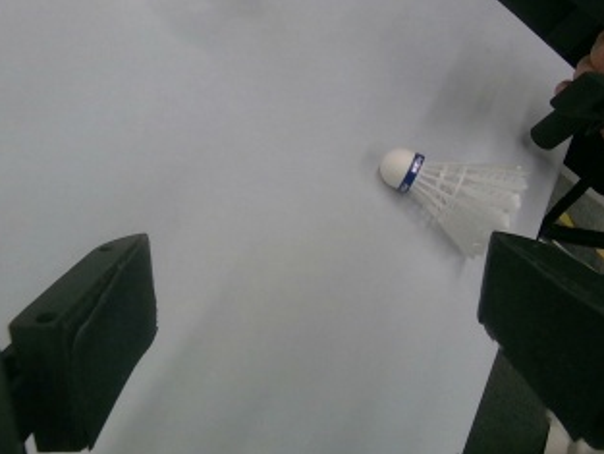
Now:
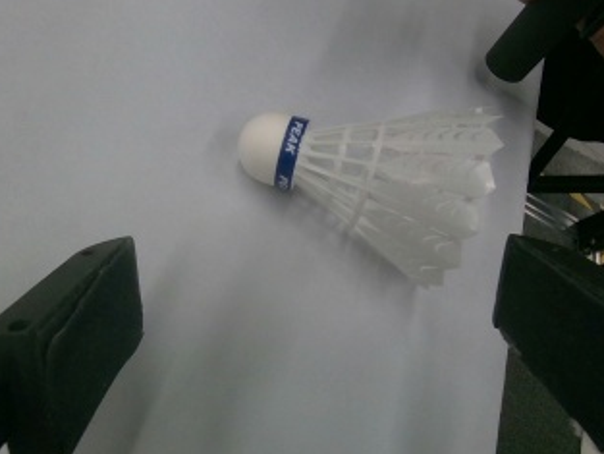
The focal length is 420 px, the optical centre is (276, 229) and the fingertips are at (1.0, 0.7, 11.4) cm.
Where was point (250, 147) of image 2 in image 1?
[389, 165]
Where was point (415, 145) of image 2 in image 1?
[482, 180]
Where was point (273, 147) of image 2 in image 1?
[403, 168]
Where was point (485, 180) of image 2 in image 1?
[515, 203]
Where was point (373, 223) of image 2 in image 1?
[449, 217]
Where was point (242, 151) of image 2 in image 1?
[383, 167]
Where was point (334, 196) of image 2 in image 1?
[432, 199]
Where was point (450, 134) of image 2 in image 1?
[501, 177]
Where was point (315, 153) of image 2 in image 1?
[426, 175]
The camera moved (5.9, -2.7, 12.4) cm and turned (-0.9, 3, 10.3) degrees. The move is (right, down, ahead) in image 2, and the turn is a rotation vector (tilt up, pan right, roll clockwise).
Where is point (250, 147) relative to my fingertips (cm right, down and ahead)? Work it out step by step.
Same point in image 1: (389, 165)
Lens distortion: small
Without the rotation = (389, 165) rotated by (0.9, -3, -10.3) degrees = (352, 142)
Shift in x = 352 - 250 = 102 px
Pixels from centre = 352 - 276 = 76 px
Depth = (focal length * move right - pixels from centre * move ahead) / shift = (420 * 5.9 - 76 * 12.4) / 102 = (2478 - 942.4) / 102 = 1535.6 / 102 = 15.1 cm
Right of the camera = (x - centre x) * depth / focal length = (250 - 276) * 15.1 / 420 = -0.9 cm
Down from the camera = (y - centre y) * depth / focal length = (147 - 229) * 15.1 / 420 = -2.9 cm
From the fingertips = (right, down, depth) - fingertips = (-0.9, -2.9, 15.1) - (1.0, 0.7, 11.4) = (-1.9, -3.6, 3.7) cm
Between the fingers? no
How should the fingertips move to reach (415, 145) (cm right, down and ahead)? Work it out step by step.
Same point in image 1: (482, 180)
Lens distortion: small, but there's too little parallax to triangulate reliably
Depth ≈ 12.8 cm
Right of the camera = (x - centre x) * depth / focal length = (415 - 276) * 12.8 / 420 = 4.2 cm
Down from the camera = (y - centre y) * depth / focal length = (145 - 229) * 12.8 / 420 = -2.6 cm
From the fingertips = (right, down, depth) - fingertips = (4.2, -2.6, 12.8) - (1.0, 0.7, 11.4) = (3.2, -3.3, 1.4) cm
Between the fingers? no
